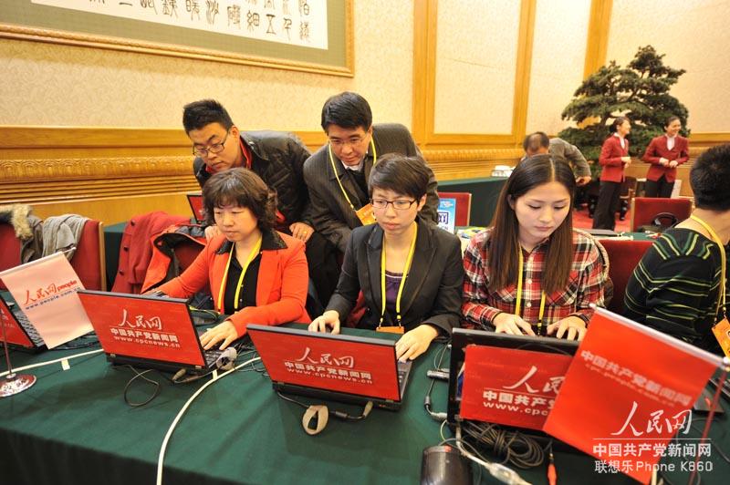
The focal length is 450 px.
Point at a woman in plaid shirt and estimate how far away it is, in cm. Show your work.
Location: (533, 259)
Edge pixels: (526, 334), (544, 155)
Size in pixels = √((544 - 526)² + (334 - 155)²) = 180 px
True size ≈ 50.1 cm
Distance from the camera = focal length × true size / size in pixels = 450 × 50.1 / 180 = 125.2 cm
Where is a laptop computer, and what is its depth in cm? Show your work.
Location: (331, 365)
Edge pixels: (255, 346), (406, 383)
Size in pixels = √((406 - 255)² + (383 - 346)²) = 155 px
True size ≈ 32.2 cm
Distance from the camera = focal length × true size / size in pixels = 450 × 32.2 / 155 = 93.5 cm
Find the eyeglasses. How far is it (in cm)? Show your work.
Location: (394, 203)
Edge pixels: (370, 202), (412, 204)
Size in pixels = √((412 - 370)² + (204 - 202)²) = 42 px
True size ≈ 12.1 cm
Distance from the camera = focal length × true size / size in pixels = 450 × 12.1 / 42 = 129.6 cm
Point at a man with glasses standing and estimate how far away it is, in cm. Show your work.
Location: (270, 169)
Edge pixels: (195, 101), (338, 274)
Size in pixels = √((338 - 195)² + (274 - 101)²) = 224 px
True size ≈ 97.3 cm
Distance from the camera = focal length × true size / size in pixels = 450 × 97.3 / 224 = 195.5 cm
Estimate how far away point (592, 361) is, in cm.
75.3
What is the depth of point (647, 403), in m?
0.718
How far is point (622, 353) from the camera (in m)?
0.725
